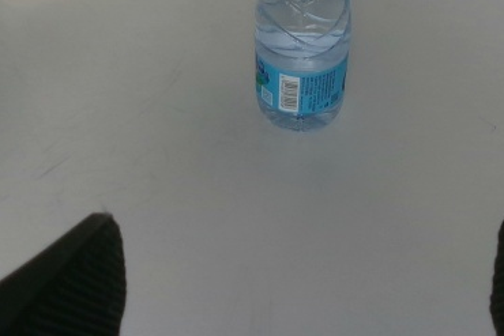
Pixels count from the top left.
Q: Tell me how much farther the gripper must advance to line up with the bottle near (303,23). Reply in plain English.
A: Along the tool axis, the bottle near (303,23) sits beyond the tool tip by 280 mm.
